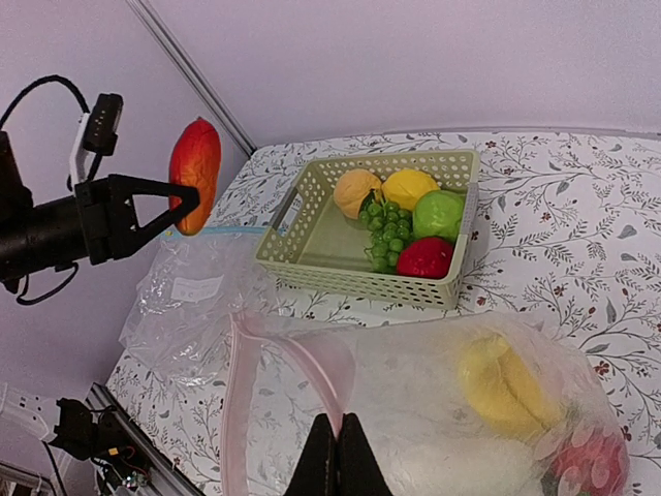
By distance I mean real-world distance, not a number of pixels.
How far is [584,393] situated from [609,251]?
0.19 metres

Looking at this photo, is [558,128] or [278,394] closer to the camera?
[278,394]

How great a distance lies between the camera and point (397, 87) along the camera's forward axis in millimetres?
602

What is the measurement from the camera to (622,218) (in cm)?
35.3

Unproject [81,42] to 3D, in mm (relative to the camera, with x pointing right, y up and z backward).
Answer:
(-539, 435, -532)

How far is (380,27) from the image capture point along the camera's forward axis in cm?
51.0

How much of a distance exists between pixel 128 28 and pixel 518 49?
0.81 meters

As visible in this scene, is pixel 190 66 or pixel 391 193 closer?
pixel 391 193

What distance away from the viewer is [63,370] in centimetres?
57.9

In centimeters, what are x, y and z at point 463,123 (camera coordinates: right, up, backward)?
(24.5, 22.9, -60.1)

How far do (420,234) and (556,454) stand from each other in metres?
0.30

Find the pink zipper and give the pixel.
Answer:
(233, 398)

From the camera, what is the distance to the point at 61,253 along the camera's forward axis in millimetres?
231

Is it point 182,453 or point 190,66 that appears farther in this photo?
point 190,66

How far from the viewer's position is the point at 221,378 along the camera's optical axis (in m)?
0.50

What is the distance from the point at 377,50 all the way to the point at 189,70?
1.604 ft

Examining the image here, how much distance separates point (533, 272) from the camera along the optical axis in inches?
15.01

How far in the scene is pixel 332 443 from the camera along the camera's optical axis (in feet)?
0.26
